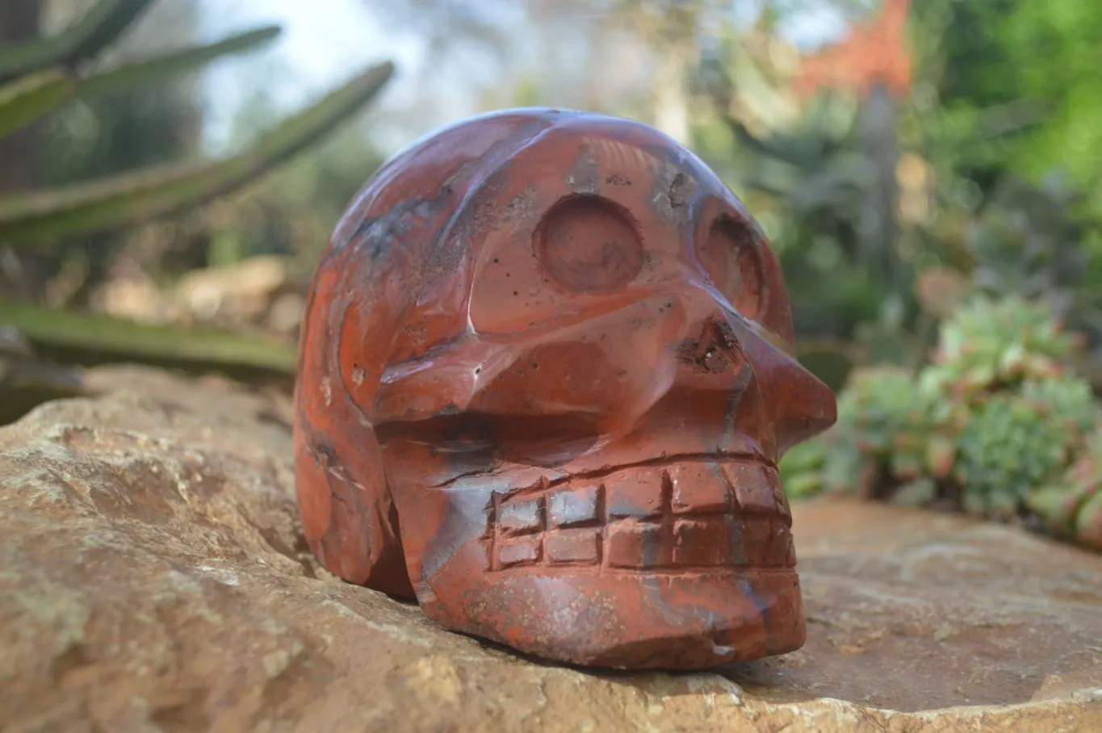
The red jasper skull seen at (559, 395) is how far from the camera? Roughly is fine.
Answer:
27 centimetres
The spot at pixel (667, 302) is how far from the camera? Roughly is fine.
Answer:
27 centimetres
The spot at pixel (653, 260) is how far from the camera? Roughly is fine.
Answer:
28 centimetres
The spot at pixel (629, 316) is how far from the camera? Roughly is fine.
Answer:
27 centimetres
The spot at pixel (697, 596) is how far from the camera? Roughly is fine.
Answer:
26 centimetres
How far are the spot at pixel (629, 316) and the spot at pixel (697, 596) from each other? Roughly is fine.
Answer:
5 centimetres
